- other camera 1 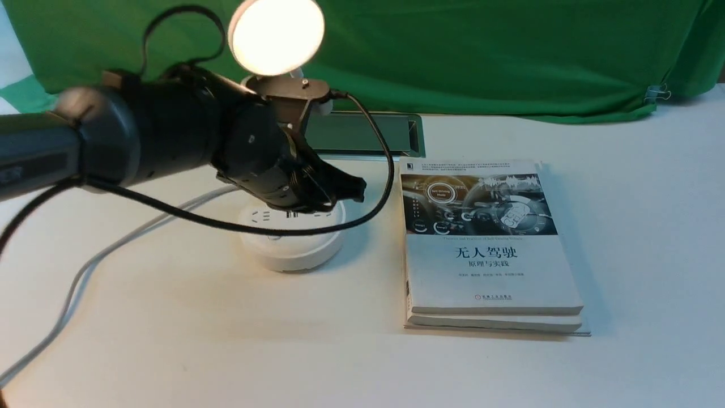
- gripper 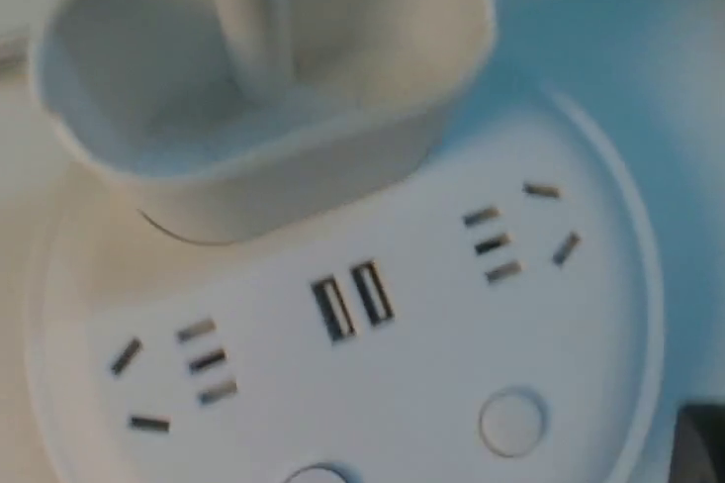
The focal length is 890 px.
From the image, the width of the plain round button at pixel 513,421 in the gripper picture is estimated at 1.4 centimeters.
